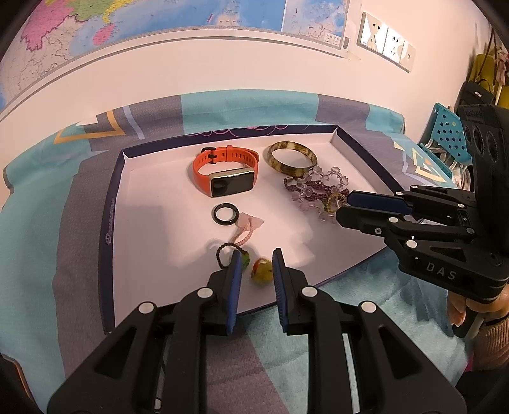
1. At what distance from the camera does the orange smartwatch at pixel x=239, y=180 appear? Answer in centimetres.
17.8
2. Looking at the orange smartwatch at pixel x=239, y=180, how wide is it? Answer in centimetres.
6.1
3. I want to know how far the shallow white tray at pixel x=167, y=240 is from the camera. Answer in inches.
5.8
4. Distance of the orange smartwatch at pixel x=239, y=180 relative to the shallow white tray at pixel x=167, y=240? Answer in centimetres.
8.3
